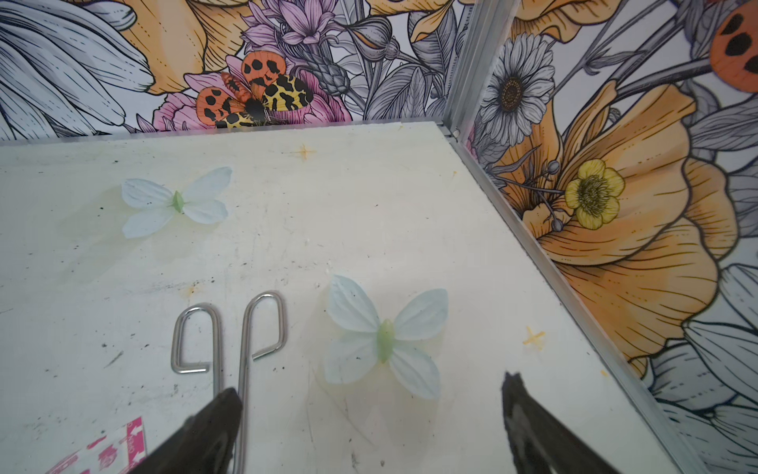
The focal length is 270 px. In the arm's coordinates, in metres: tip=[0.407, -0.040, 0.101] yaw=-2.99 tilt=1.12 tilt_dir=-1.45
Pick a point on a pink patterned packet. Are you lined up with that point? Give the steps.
Pink patterned packet: at (103, 451)
Where the gripper would land if lowered straight down: (358, 429)
Error right in the picture ≈ -0.149 m
Error up in the picture ≈ -0.012 m
Picture right, in the arm's axes = (cos(yaw), sin(yaw)) = (cos(-2.99), sin(-2.99)) = (-0.989, -0.151)
Picture up, in the arm's axes = (-sin(yaw), cos(yaw)) = (0.151, -0.989)
Move = error right × picture right + error up × picture up = -0.149 × (-0.989, -0.151) + (-0.012) × (0.151, -0.989) = (0.146, 0.034) m
Target = tip + move = (0.407, -0.040) + (0.146, 0.034) = (0.553, -0.006) m
Length of the move = √(0.146² + 0.034²) = 0.150 m
Lined up (within 0.02 m)? 0.150 ≥ 0.02, so no
